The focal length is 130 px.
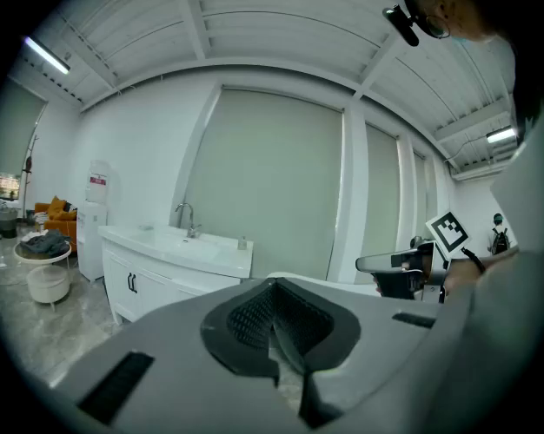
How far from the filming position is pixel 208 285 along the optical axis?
1.823ft

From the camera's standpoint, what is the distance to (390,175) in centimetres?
136.0

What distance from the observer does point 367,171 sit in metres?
1.182

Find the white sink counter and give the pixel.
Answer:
[167, 246]

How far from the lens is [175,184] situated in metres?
0.999

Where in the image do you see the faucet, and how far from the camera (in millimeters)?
(191,232), 934 millimeters

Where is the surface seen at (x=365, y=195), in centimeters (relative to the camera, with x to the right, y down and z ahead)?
(95.9, -21.6, 117.2)

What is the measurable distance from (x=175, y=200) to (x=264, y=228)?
87.9 cm

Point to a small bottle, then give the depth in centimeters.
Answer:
[242, 242], 98.2 centimeters

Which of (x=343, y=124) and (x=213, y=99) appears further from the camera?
(x=343, y=124)

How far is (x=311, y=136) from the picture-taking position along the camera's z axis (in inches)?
51.39

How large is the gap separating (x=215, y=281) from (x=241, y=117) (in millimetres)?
1577

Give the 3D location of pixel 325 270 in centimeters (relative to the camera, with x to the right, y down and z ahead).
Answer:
(57.3, 57.7, 130.0)

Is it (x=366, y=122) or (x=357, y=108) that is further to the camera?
(x=366, y=122)

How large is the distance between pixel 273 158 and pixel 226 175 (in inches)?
19.67

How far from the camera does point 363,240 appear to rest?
1304mm

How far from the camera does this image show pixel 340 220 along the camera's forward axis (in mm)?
1288

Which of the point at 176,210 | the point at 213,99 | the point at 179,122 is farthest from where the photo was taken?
the point at 213,99

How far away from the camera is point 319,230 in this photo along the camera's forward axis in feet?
4.238

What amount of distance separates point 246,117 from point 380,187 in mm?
1798
